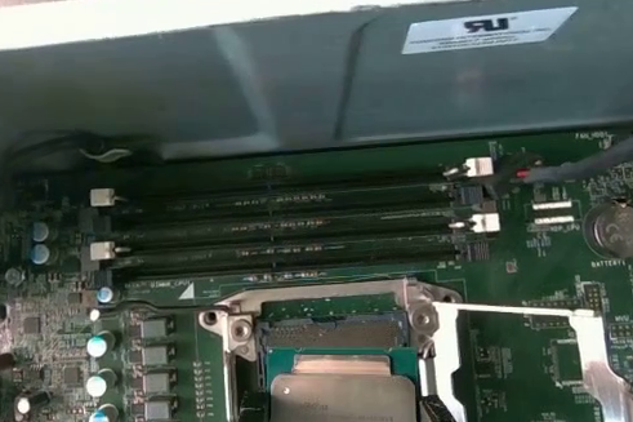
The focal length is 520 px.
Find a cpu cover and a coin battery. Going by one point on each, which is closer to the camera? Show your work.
Cpu cover: at (613, 391), depth ≈ 14.0 cm
Coin battery: at (613, 227), depth ≈ 19.2 cm
Depths: 14.0 < 19.2
Closer: cpu cover
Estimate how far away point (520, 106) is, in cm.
16.8
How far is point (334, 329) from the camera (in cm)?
19.7
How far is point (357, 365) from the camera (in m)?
0.156
